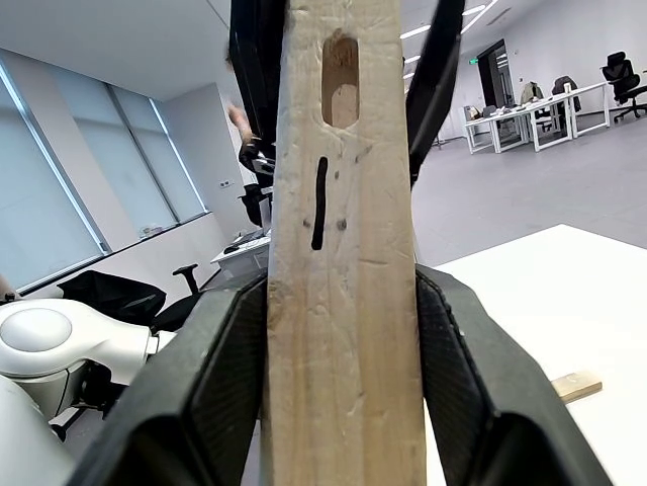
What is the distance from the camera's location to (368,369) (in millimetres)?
75

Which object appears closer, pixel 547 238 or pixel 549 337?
pixel 549 337

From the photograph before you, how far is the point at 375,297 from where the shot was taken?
0.076 m

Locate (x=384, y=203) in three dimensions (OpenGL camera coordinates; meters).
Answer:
(0.013, 0.014, -0.079)

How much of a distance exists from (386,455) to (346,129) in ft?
0.271

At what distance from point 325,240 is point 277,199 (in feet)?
0.056

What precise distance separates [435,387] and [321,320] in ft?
0.097

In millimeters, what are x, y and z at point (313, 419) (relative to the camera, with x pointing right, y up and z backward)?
(-5, -38, -73)

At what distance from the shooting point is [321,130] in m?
0.083

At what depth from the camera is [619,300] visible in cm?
46.5

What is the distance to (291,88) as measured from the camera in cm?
8.3

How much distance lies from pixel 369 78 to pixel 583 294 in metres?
0.594

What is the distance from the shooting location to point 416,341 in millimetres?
73

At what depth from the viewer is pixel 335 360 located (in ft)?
0.248

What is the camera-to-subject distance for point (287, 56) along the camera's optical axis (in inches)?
3.35

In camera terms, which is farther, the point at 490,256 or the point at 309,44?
the point at 490,256

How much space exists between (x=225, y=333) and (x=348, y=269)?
3.2 cm

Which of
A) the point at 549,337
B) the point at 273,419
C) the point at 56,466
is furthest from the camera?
the point at 549,337

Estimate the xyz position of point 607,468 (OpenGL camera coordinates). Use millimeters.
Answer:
(252, -195, -277)

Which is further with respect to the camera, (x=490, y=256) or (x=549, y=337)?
(x=490, y=256)

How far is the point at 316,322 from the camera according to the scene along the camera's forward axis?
0.076m

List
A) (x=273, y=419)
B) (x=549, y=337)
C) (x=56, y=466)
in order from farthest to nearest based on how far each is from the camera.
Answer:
(x=549, y=337) → (x=56, y=466) → (x=273, y=419)
